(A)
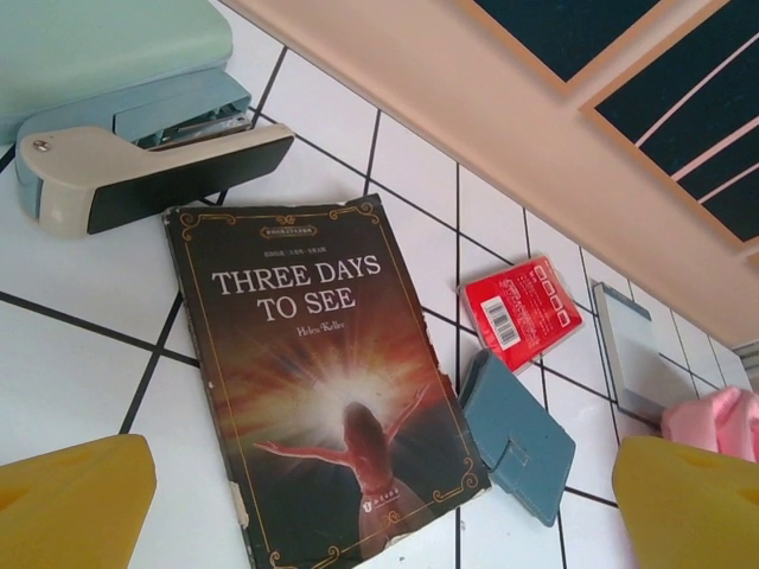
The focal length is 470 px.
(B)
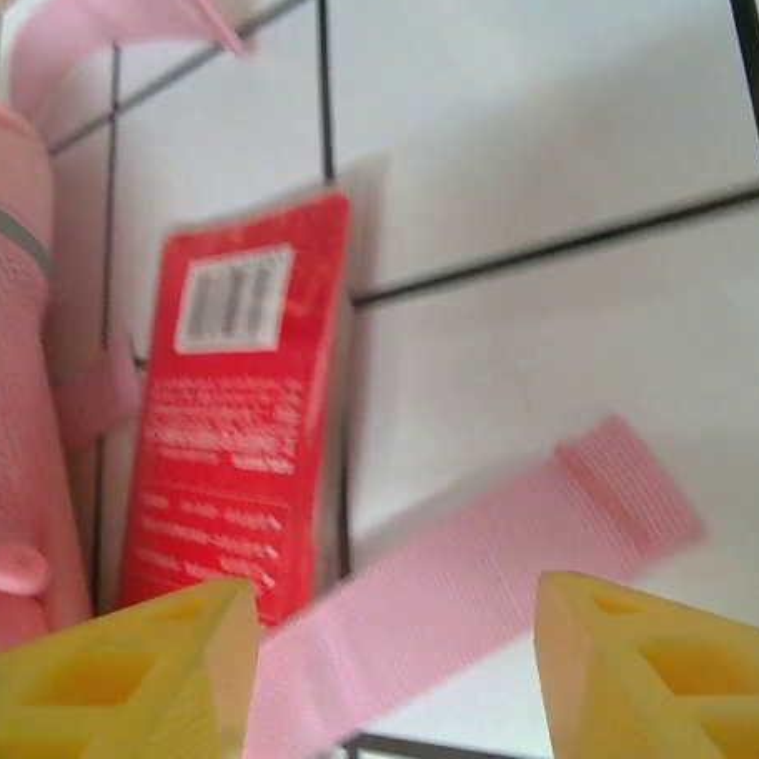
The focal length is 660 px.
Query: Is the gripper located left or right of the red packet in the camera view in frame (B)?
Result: right
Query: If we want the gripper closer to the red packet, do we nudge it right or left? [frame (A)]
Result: right
